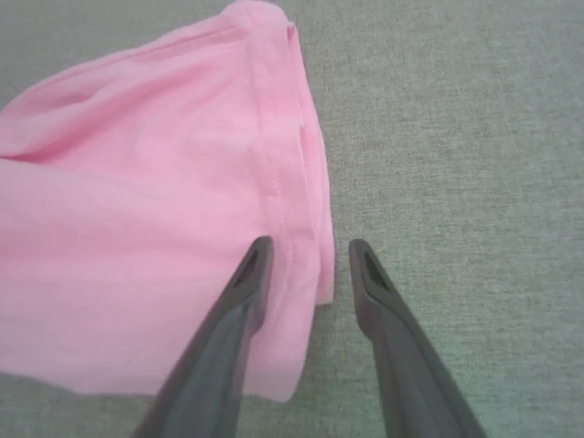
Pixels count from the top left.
Prompt: From the camera's point of view, is the surface at (275, 89) more than 8 inches away? Return a boolean.
Response: false

Prompt: Estimate how far from the lens the surface at (550, 150) is. Roughly is fine.
Response: 4 inches

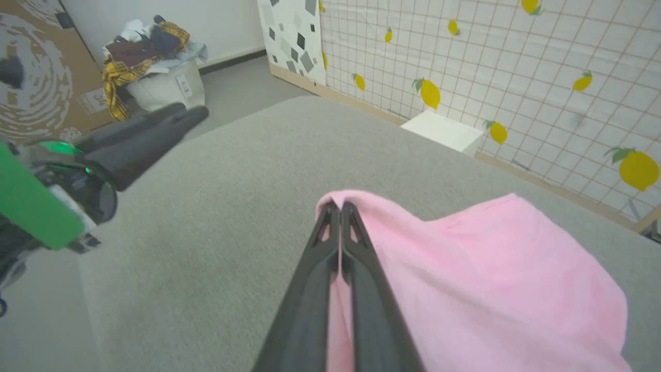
Prompt: From the camera's point of view, is the surface at (337, 139) more than 35 inches away? Return a boolean.
Response: false

Prompt: Estimate how far from the lens the surface at (361, 63) is. Roughly is fine.
Response: 42 inches

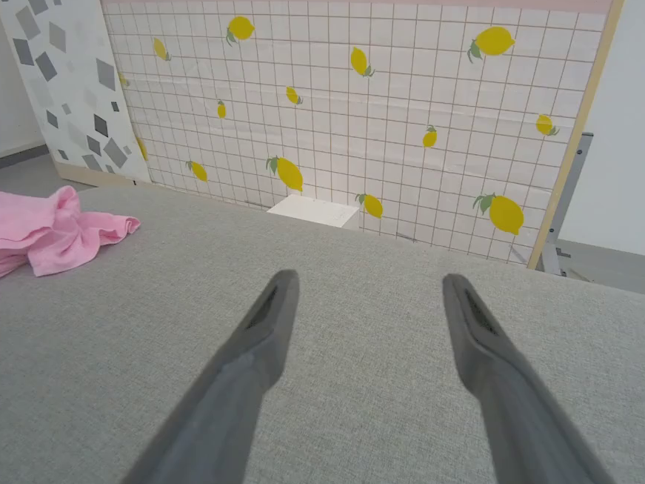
Prompt: From the camera's point of view, is the surface at (617, 340) more than 9 inches away? Return a boolean.
Response: true

Prompt: Estimate how far from the lens the surface at (138, 233) is. Roughly is fine.
Response: 18 inches

